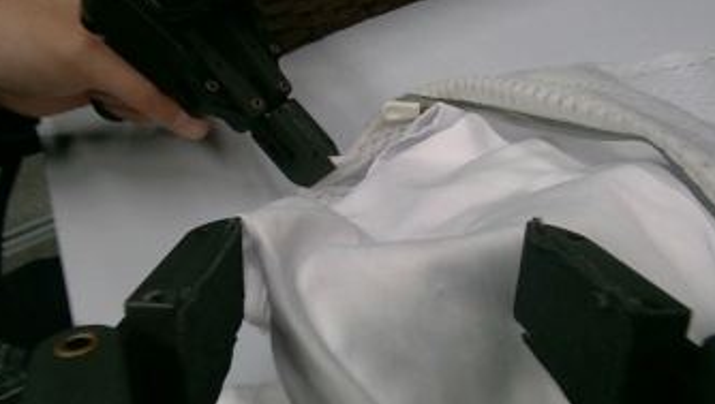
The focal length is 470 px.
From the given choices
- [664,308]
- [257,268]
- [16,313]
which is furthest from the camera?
[16,313]

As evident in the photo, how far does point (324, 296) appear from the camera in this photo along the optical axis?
0.389 feet

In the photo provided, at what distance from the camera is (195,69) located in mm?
212

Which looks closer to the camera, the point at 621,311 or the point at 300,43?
the point at 621,311

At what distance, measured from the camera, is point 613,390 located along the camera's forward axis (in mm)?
71

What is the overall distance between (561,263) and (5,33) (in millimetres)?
271

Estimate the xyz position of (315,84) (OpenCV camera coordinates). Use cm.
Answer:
(-3.0, -8.3, 32.8)

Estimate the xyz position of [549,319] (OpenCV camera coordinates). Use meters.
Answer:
(0.036, 0.022, 0.089)

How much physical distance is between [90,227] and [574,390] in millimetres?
265

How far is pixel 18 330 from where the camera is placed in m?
0.27

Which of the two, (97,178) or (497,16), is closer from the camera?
(97,178)

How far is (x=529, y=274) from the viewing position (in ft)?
0.31

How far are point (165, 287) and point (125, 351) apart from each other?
11 mm

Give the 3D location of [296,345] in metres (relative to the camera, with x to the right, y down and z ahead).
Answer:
(-0.015, 0.035, 0.111)

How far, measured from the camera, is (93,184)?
0.941 ft

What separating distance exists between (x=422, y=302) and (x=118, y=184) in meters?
0.23

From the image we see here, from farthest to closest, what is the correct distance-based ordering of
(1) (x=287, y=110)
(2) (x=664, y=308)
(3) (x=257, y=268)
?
1. (1) (x=287, y=110)
2. (3) (x=257, y=268)
3. (2) (x=664, y=308)

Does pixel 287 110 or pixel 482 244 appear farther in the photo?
pixel 287 110

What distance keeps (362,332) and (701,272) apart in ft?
0.36

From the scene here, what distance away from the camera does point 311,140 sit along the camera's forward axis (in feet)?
0.75

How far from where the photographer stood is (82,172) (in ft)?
0.97

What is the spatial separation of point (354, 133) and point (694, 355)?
9.27 inches

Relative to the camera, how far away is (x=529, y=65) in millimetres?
314
